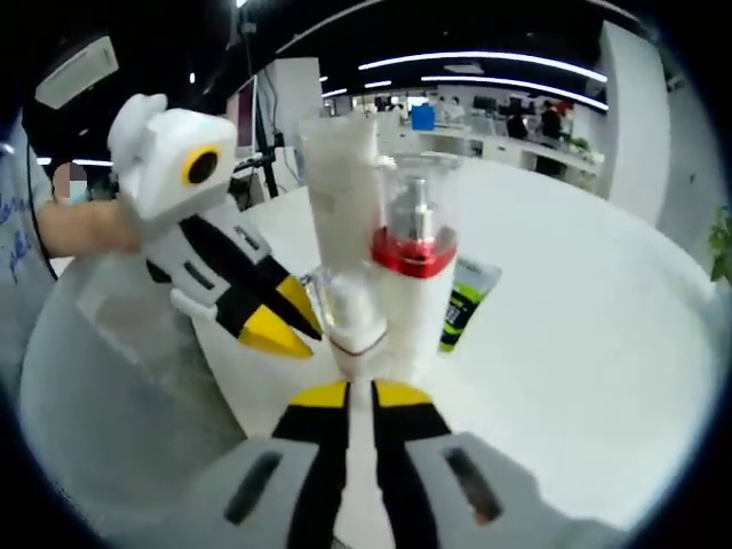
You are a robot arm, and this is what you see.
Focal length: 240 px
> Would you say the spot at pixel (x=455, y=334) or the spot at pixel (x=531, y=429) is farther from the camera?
The spot at pixel (x=455, y=334)
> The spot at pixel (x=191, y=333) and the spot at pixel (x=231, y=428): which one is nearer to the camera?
The spot at pixel (x=231, y=428)
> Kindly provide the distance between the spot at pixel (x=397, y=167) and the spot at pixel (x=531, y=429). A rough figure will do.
Approx. 21 centimeters
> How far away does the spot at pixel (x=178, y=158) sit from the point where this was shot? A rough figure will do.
Approx. 9 centimeters
